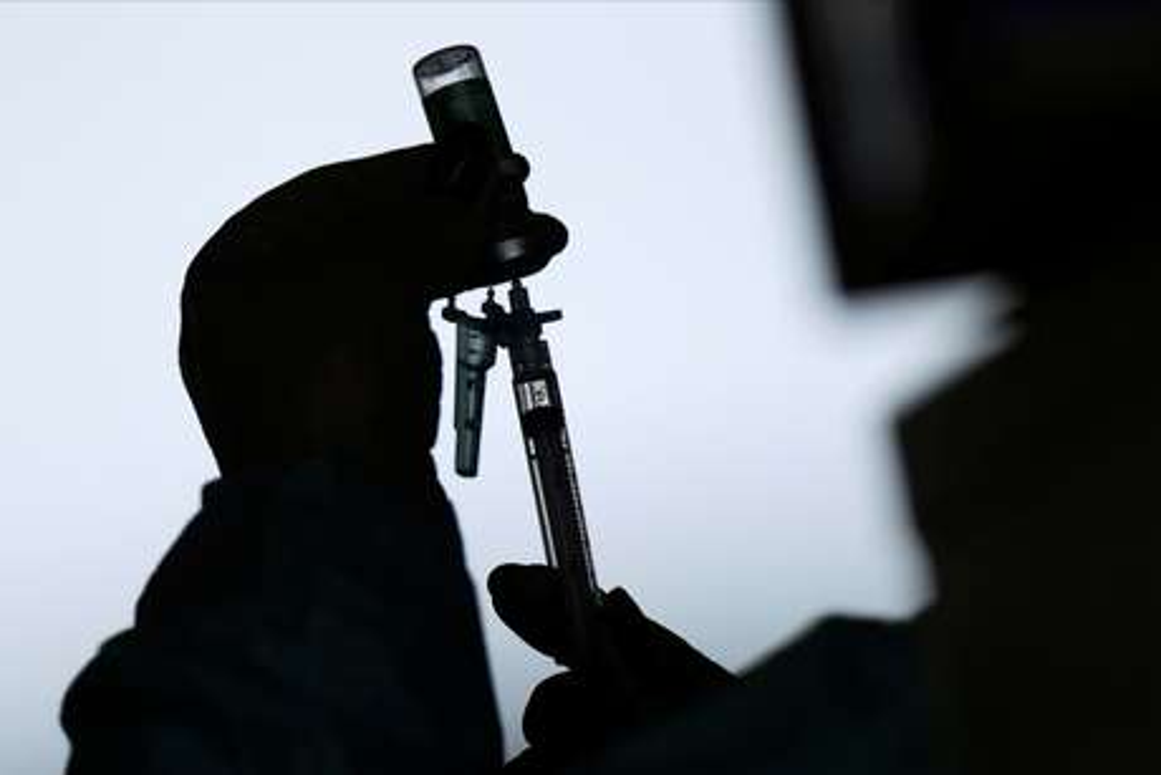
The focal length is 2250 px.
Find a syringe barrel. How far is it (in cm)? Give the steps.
Pixel: (553, 478)
Opposite edges: (528, 342), (586, 639)
Size in the image = √((586 - 528)² + (639 - 342)²) = 303 px
Physical size ≈ 7.3 cm
Depth = focal length × physical size / size in the image = 2250 × 7.3 / 303 = 54.2 cm
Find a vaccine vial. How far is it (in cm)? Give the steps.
Pixel: (460, 97)
Opposite edges: (430, 54), (503, 157)
Size in the image = √((503 - 430)² + (157 - 54)²) = 126 px
Physical size ≈ 3.1 cm
Depth = focal length × physical size / size in the image = 2250 × 3.1 / 126 = 55.4 cm
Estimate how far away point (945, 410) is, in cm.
32.7
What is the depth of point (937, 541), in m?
0.327
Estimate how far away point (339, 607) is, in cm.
38.8
